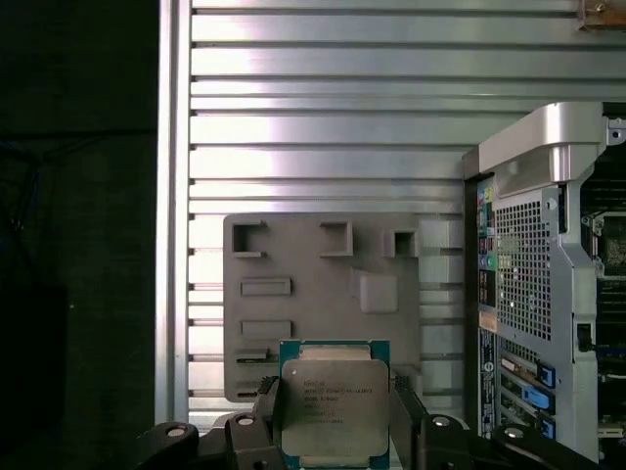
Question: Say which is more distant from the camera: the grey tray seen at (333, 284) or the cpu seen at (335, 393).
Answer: grey tray

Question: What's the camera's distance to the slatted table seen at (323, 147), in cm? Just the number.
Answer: 44.3

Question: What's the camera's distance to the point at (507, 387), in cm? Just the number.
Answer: 39.5

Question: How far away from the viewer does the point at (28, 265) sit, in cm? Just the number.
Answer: 122.2

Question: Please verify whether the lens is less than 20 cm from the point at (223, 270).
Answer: no

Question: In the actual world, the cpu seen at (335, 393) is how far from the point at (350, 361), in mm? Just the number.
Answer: 14

